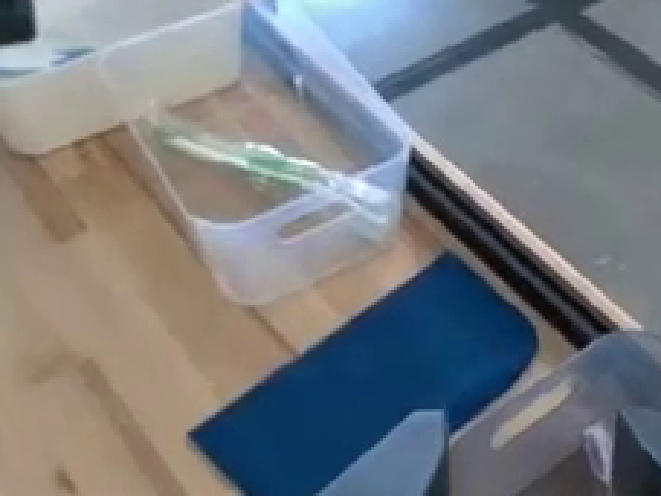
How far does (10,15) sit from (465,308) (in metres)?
0.299

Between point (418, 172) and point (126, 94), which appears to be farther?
point (126, 94)

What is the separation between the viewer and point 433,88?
2.029 meters

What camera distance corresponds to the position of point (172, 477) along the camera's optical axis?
1.704ft

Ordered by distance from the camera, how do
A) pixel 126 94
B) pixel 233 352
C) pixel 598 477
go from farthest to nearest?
pixel 126 94
pixel 233 352
pixel 598 477

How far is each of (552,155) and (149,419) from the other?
57.05 inches

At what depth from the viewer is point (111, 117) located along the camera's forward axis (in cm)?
69.6

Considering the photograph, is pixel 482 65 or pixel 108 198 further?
pixel 482 65

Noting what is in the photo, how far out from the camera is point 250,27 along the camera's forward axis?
0.730 m

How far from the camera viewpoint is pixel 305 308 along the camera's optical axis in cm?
58.8

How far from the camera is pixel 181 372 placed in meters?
0.565

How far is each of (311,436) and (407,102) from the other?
154.7cm

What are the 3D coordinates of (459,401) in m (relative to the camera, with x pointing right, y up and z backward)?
(0.074, -0.087, -0.529)

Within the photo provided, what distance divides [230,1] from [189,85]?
68 mm

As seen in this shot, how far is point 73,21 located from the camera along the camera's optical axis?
0.761 meters

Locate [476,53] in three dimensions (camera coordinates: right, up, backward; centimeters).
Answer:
(33.1, 43.3, -210.9)

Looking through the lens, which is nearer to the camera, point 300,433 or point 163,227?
point 300,433

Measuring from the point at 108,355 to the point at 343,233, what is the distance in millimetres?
158

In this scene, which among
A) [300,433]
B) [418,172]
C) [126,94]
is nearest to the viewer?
[300,433]

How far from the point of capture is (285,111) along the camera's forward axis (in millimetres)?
708

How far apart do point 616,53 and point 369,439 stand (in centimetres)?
175.5

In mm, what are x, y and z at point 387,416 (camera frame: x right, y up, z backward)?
(33, -94, -528)

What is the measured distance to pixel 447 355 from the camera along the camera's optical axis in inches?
21.71
